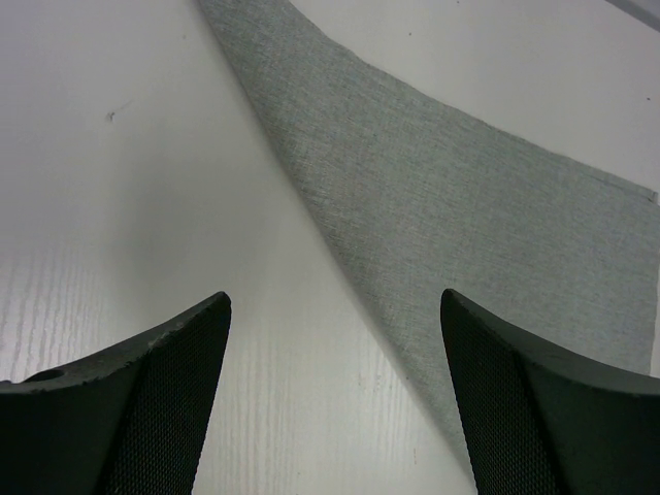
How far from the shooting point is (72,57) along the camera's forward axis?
0.19 metres

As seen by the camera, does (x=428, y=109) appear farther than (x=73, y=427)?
Yes

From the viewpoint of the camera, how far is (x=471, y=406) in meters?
0.11

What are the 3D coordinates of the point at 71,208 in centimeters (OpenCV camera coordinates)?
(-12.3, -1.9, 18.6)

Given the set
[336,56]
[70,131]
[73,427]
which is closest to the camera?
[73,427]

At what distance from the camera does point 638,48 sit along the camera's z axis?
1.337 feet

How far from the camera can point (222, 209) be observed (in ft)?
0.71

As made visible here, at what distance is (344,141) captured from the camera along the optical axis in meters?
0.25

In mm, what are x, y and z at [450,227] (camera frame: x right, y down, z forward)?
(81, -16, 288)

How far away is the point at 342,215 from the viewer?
248 millimetres

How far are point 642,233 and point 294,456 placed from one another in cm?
39.7

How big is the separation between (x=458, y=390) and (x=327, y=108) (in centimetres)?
18.1

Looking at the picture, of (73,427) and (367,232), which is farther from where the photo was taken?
(367,232)

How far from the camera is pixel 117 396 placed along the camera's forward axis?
0.07 meters

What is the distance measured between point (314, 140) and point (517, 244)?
7.32 inches

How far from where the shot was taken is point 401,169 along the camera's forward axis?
0.27 m

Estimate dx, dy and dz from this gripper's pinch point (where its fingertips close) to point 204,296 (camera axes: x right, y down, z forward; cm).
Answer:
(-6.7, 0.6, 6.3)

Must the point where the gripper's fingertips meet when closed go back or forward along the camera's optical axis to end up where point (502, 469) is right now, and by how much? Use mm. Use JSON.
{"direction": "back", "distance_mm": 56}

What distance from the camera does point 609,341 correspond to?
0.37 metres

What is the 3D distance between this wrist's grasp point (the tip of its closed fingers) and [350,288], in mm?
103

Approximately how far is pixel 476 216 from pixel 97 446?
280mm

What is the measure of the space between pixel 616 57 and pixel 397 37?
262 mm

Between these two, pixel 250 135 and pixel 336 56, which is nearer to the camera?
pixel 250 135

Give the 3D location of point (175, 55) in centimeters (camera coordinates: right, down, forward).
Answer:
(-8.3, -10.1, 20.8)

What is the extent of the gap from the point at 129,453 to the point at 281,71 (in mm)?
210

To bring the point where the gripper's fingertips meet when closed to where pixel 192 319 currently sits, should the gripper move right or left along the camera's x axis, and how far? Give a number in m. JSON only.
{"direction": "left", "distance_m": 0.039}

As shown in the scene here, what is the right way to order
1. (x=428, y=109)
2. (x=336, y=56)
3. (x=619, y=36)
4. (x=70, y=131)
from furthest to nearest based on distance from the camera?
(x=619, y=36), (x=428, y=109), (x=336, y=56), (x=70, y=131)
